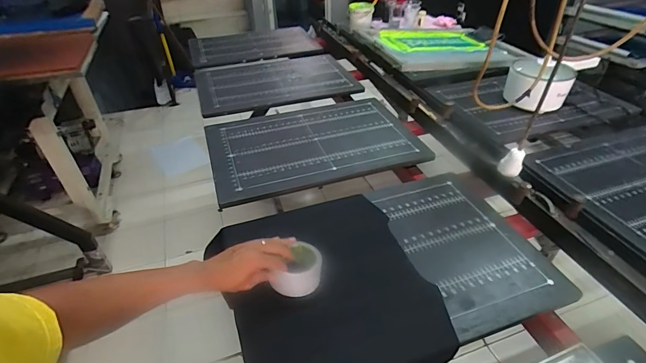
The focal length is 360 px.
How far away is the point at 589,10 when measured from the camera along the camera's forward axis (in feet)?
5.795

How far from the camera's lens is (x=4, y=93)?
127.2 cm

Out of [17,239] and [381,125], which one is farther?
[17,239]

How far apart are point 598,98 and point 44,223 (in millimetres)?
2084

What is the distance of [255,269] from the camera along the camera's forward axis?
571mm

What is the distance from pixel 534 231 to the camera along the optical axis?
31.40 inches

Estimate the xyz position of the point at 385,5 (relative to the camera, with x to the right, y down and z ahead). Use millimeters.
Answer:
(314, -882, 1810)

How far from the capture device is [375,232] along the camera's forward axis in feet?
2.529

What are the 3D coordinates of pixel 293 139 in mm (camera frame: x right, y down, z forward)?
(-86, -122, 1046)

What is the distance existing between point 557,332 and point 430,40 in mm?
1351

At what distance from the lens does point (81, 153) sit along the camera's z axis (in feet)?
6.438

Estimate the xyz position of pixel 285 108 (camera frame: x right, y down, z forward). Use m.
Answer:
(-0.128, -0.251, 1.237)

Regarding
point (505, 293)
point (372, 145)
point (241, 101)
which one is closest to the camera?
point (505, 293)

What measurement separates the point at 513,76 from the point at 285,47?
97.3cm

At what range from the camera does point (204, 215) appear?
193.3cm

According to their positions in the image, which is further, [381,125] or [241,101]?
[241,101]

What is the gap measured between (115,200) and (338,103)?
1.331 metres

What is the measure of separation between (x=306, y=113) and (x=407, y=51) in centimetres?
65.1

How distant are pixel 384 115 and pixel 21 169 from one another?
1901 millimetres

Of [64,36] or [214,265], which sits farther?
[64,36]

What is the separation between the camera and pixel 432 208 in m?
0.819

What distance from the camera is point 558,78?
3.559 feet

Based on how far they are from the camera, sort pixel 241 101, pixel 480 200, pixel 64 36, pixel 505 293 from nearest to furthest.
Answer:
pixel 505 293 → pixel 480 200 → pixel 241 101 → pixel 64 36
